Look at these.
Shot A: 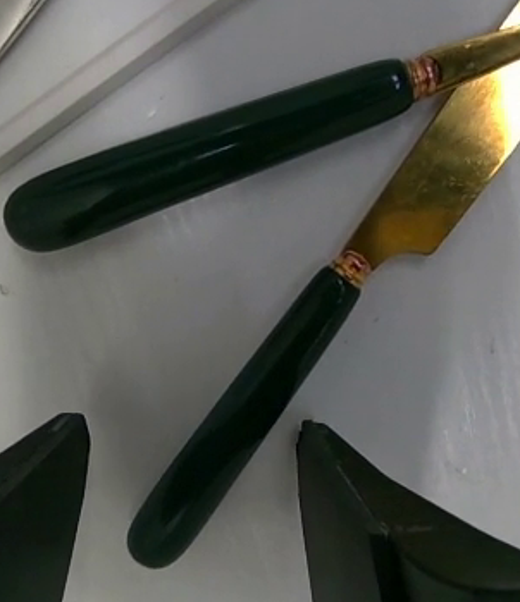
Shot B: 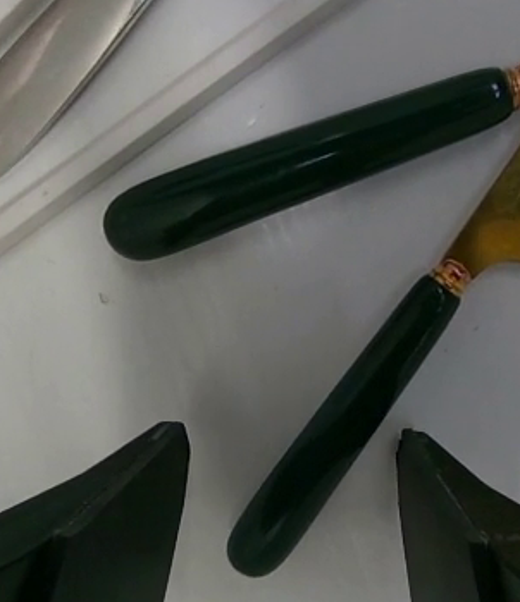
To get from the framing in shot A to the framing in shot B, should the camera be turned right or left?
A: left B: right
A
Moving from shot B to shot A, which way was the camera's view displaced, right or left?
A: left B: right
B
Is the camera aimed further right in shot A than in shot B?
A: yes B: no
A
